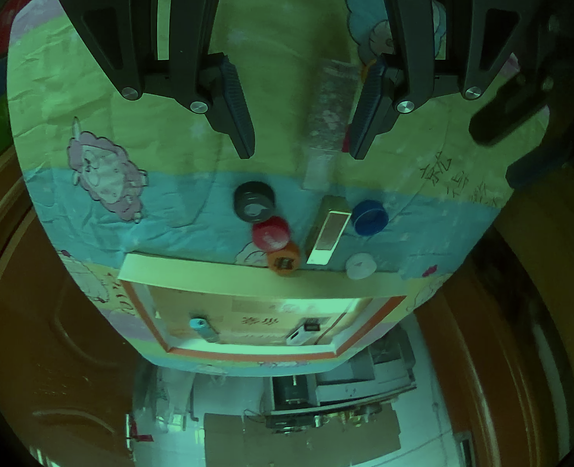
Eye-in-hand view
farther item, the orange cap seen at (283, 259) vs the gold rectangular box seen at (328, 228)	orange cap
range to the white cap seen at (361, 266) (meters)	0.229
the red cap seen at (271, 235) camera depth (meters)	0.182
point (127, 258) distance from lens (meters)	0.193
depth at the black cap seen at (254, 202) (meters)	0.158
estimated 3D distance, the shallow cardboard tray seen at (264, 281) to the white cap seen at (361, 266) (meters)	0.095
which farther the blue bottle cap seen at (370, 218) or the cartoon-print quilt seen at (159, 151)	blue bottle cap
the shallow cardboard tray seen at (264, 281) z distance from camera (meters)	0.215
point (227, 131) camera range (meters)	0.089
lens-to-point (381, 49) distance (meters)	0.100
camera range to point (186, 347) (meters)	0.344
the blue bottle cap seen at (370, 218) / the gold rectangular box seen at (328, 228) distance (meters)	0.042
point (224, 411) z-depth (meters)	1.556
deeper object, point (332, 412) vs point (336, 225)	point (332, 412)
